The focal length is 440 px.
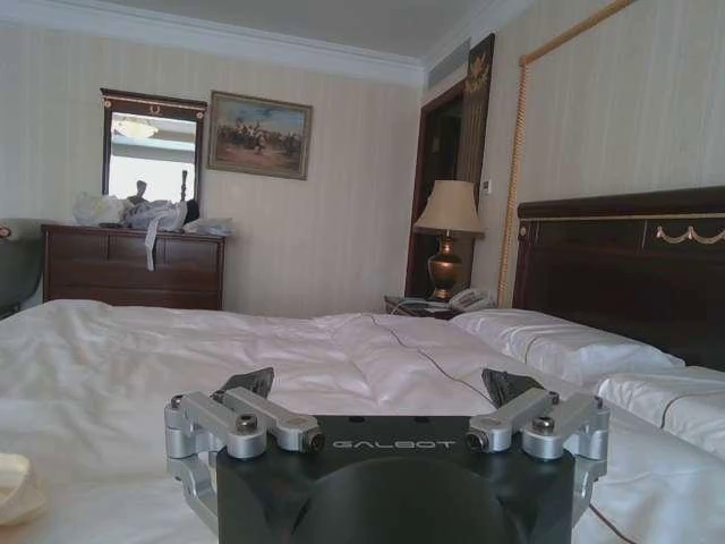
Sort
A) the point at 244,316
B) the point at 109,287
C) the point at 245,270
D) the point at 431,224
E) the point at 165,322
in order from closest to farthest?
the point at 165,322 → the point at 244,316 → the point at 431,224 → the point at 109,287 → the point at 245,270

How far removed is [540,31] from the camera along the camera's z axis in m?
2.30

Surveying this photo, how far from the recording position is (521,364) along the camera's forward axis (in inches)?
46.14

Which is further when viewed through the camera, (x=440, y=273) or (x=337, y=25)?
(x=337, y=25)

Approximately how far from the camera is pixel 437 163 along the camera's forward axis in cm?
388.0

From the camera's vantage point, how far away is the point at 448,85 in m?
3.41

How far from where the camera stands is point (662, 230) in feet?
4.92

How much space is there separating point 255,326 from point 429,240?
8.417 feet

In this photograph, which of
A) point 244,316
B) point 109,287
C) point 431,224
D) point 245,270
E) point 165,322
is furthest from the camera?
point 245,270

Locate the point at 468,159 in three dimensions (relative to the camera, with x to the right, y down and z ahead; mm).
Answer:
(752, -781, 2996)

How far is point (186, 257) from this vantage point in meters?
3.15

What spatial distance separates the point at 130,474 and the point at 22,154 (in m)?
3.63

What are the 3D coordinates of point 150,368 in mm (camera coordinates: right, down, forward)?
(-496, 226, 1057)

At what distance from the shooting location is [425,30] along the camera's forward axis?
10.893 feet

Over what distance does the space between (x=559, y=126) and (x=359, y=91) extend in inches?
83.48

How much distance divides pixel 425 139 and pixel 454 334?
8.871 feet

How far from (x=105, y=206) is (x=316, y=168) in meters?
1.64

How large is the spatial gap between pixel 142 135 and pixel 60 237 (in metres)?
1.00

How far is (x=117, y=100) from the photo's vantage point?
3330mm

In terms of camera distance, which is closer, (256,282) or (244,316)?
(244,316)

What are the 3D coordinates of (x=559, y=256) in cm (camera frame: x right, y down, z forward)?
(91.4, -8.1, 200.3)

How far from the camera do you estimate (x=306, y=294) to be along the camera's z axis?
12.767ft

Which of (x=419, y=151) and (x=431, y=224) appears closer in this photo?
(x=431, y=224)
